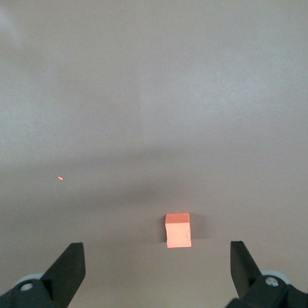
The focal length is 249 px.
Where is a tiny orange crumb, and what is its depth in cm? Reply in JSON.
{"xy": [61, 178], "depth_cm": 64.9}
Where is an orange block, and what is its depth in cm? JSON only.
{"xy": [178, 230], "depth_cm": 58.8}
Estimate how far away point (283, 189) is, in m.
0.624
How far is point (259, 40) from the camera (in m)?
0.572
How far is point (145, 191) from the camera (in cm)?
64.3
